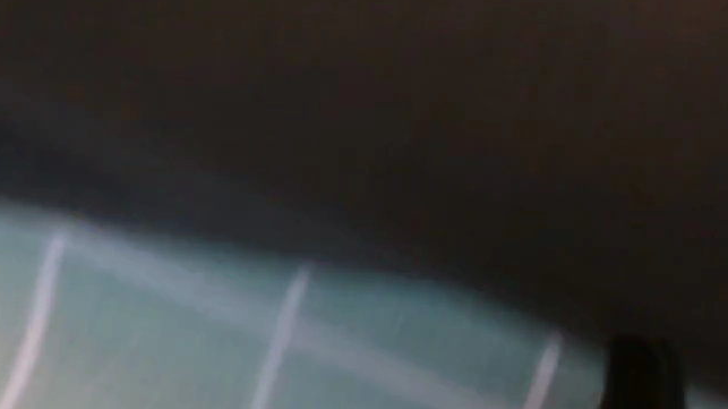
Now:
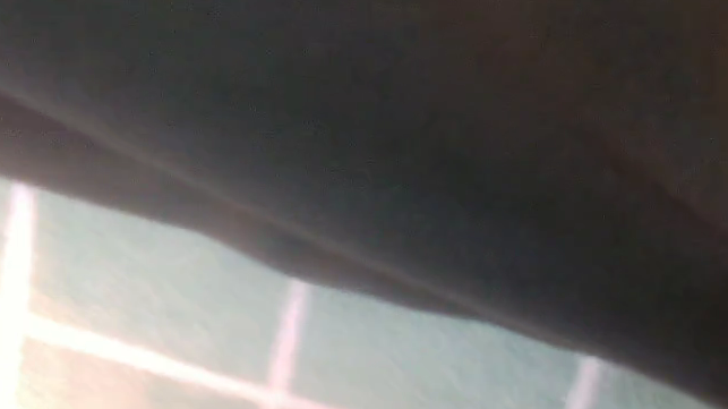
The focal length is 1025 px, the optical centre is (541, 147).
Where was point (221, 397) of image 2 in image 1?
out of view
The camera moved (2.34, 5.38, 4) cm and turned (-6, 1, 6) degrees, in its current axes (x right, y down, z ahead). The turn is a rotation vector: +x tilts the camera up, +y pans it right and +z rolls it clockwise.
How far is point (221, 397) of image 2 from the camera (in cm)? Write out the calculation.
In image 1: out of view, so can't triangulate
Depth by eye ≈ 17.5 cm
